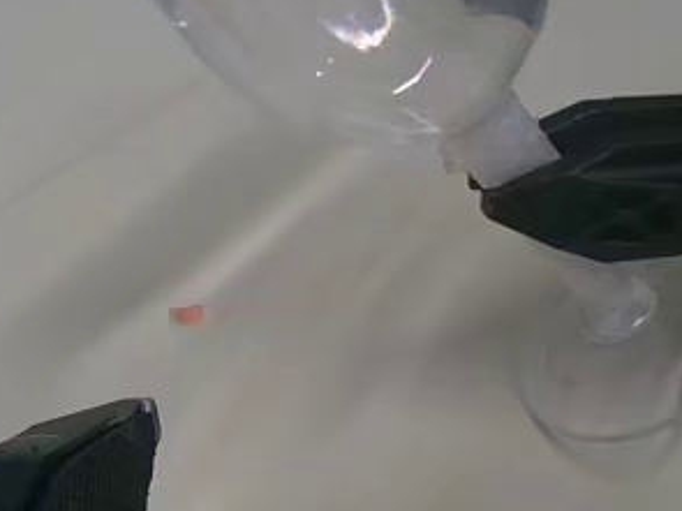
Estimate the camera's range to the spot at <322, 394>. I need it in inches.

Somewhere near 10 inches.

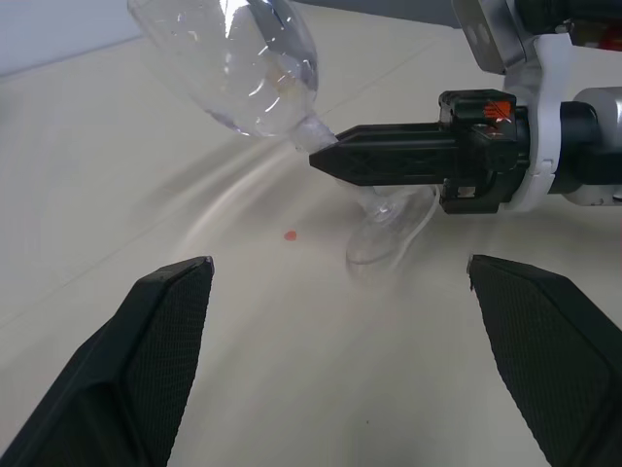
Estimate the camera's range to the spot at <554, 334>. I need it in inches.

Somewhere near 3 inches.

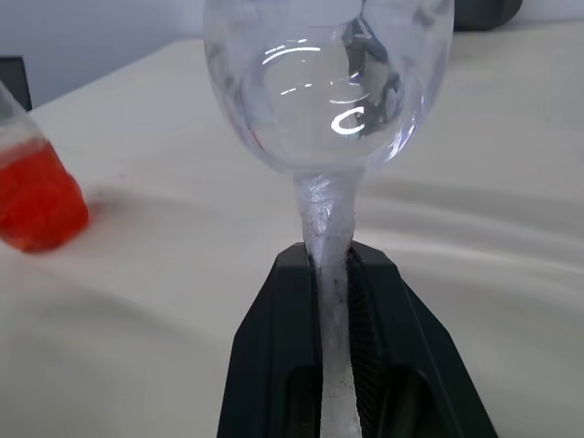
Estimate the camera's range to the spot at <48, 252>. I need it in inches.

Somewhere near 11 inches.

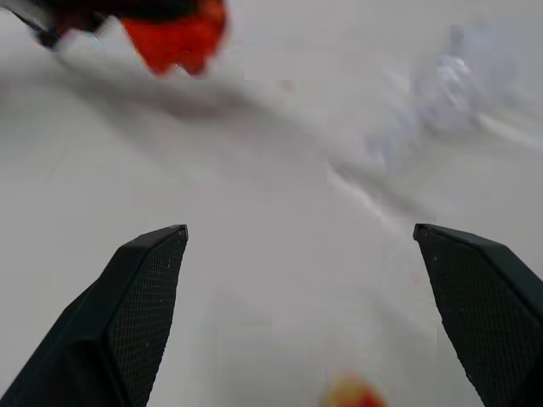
Estimate the camera's range to the spot at <270, 106>. I need it in inches.

Somewhere near 12 inches.

